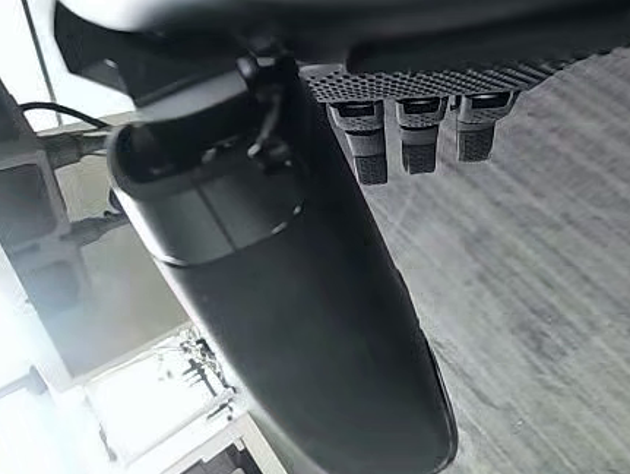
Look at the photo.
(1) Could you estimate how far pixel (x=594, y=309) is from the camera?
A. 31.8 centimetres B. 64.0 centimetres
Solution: B.
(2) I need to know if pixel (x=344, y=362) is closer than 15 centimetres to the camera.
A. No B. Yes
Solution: B.
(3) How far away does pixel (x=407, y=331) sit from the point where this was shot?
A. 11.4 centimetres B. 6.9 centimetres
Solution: B.
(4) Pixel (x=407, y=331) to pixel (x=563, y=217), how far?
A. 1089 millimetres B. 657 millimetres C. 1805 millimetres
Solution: B.
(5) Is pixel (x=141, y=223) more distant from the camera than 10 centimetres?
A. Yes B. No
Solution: B.
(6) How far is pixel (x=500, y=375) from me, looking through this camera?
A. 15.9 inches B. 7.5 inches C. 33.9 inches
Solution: C.
